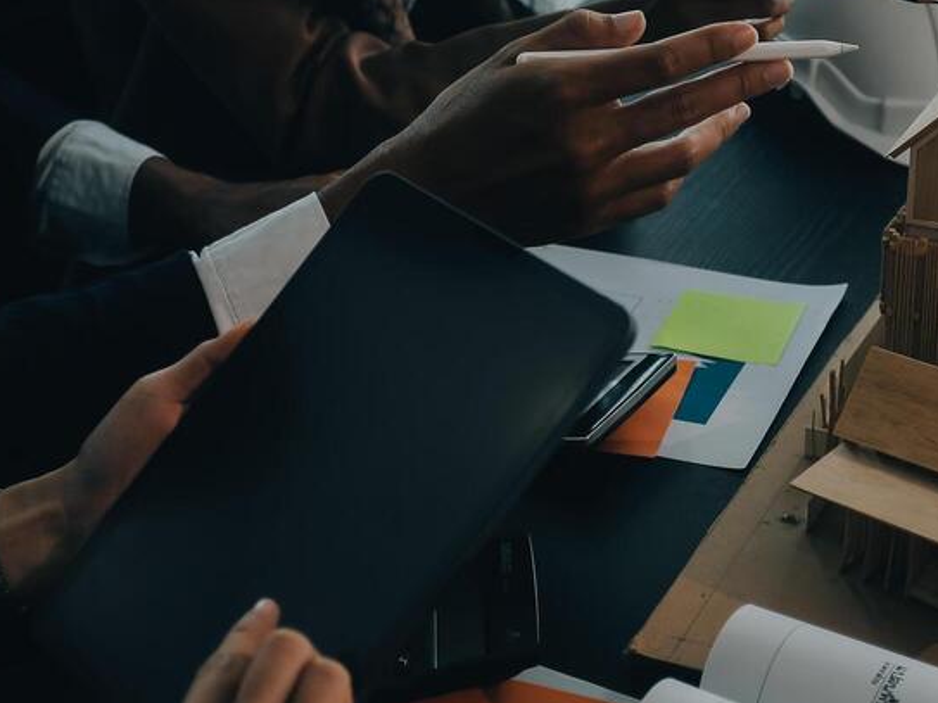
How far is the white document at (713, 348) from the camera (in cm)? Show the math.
Endpoints: (535, 253), (843, 297)
Actual span: about 21.6 cm
Span in pixels = sqrt((843 - 535)^2 + (297 - 253)^2) = 311 px
Focal length: about 1550 px
Distance = focal length * actual span / span in pixels = 1550 * 21.6 / 311 = 107.7 cm
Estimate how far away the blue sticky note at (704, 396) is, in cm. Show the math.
Endpoints: (723, 361), (684, 422)
Actual span: about 4.7 cm
Span in pixels = sqrt((723 - 684)^2 + (422 - 361)^2) = 72 px
Distance = focal length * actual span / span in pixels = 1550 * 4.7 / 72 = 101.2 cm
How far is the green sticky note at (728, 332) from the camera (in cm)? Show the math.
Endpoints: (664, 320), (793, 335)
Actual span: about 9.0 cm
Span in pixels = sqrt((793 - 664)^2 + (335 - 320)^2) = 130 px
Distance = focal length * actual span / span in pixels = 1550 * 9.0 / 130 = 107.3 cm
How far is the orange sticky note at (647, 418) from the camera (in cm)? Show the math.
Endpoints: (694, 358), (610, 453)
Actual span: about 8.1 cm
Span in pixels = sqrt((694 - 610)^2 + (453 - 358)^2) = 127 px
Distance = focal length * actual span / span in pixels = 1550 * 8.1 / 127 = 98.9 cm
